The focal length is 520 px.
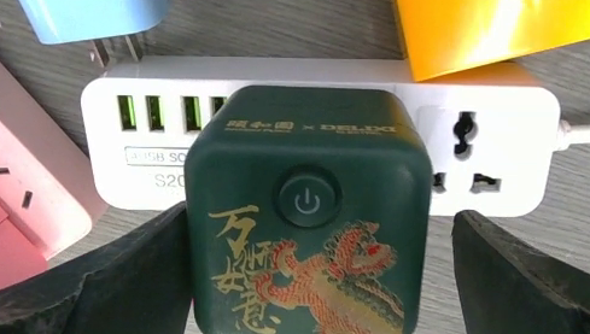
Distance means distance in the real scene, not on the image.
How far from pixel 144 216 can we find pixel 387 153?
0.486 feet

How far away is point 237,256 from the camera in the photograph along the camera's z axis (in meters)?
0.118

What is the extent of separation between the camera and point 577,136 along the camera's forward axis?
0.194 meters

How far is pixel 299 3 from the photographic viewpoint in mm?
187

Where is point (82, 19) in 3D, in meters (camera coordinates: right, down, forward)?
(-0.066, -0.046, 0.167)

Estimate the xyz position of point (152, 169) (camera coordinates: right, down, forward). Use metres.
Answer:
(-0.049, 0.001, 0.186)

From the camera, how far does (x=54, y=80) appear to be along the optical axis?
20.6 centimetres

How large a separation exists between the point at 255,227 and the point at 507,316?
0.055 metres

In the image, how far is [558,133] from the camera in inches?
7.11

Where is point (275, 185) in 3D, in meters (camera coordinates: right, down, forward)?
(-0.004, 0.004, 0.113)

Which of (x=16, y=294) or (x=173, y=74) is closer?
(x=16, y=294)

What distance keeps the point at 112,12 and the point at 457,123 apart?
0.381 feet

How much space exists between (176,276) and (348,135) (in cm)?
5.4

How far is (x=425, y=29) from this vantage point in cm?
15.7

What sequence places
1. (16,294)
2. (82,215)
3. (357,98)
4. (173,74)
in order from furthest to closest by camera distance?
1. (82,215)
2. (173,74)
3. (357,98)
4. (16,294)

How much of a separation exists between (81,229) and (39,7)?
0.265 feet

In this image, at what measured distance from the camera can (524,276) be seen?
0.090 meters

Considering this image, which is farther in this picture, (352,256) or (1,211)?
(1,211)

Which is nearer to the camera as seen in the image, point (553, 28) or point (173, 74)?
point (553, 28)

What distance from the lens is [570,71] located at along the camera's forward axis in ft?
0.618

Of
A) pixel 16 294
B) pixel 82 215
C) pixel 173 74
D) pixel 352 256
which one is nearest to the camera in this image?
pixel 16 294

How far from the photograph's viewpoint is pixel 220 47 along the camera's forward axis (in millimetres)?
196

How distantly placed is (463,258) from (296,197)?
5.1 centimetres
